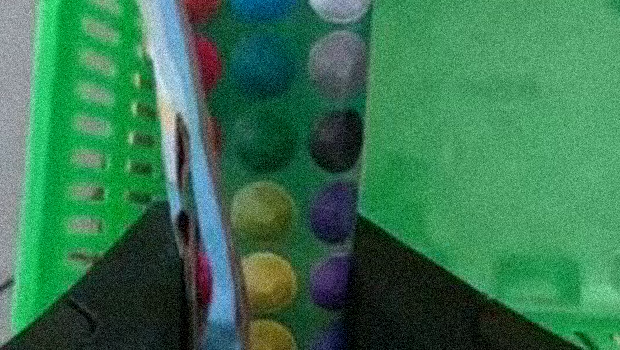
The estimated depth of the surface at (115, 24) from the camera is 6.3 inches.
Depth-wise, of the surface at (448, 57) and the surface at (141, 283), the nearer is the surface at (141, 283).
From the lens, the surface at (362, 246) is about 3.6 inches away.
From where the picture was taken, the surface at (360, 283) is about 3.3 inches away.
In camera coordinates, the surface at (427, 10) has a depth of 7.7 inches.
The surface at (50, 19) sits 5.6 inches from the camera.
